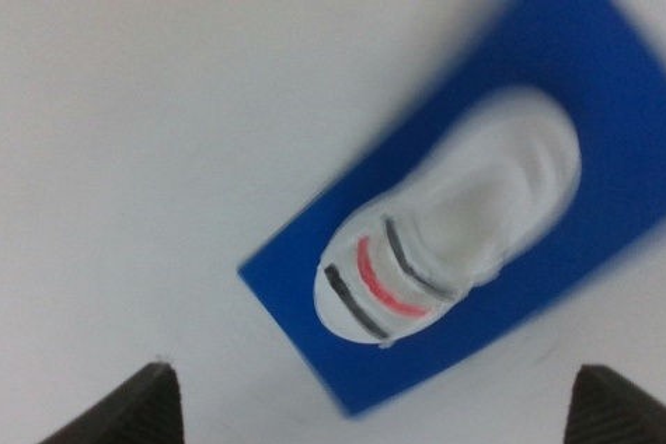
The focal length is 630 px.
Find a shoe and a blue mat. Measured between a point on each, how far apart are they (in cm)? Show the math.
Shoe: pixel (449, 230), depth: about 23.0 cm
Blue mat: pixel (651, 114), depth: about 23.4 cm
Gap across the image: about 8.6 cm
Depth gap = 23.4 - 23.0 = 0.4 cm
Distance = sqrt(gap across the image^2 + depth gap^2) = sqrt(8.6^2 + 0.4^2) = 8.6 cm
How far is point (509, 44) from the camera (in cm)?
24.2
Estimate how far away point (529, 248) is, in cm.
26.2
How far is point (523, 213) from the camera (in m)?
0.24
